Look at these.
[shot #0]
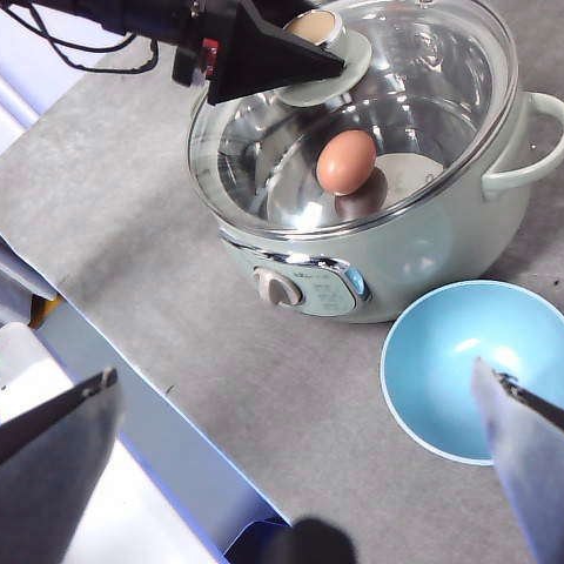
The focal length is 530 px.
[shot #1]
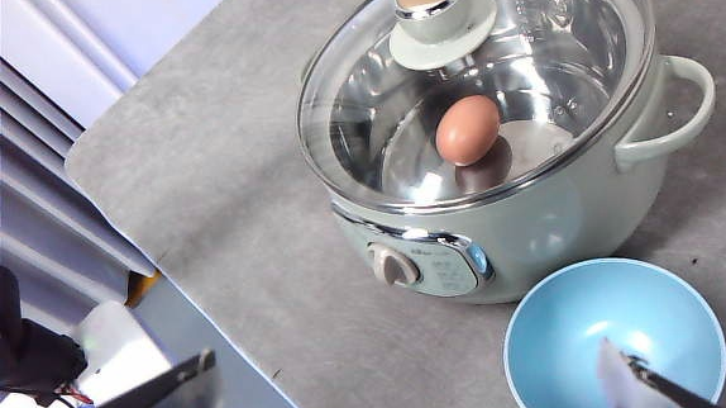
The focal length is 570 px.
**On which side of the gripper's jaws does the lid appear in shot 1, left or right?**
Right

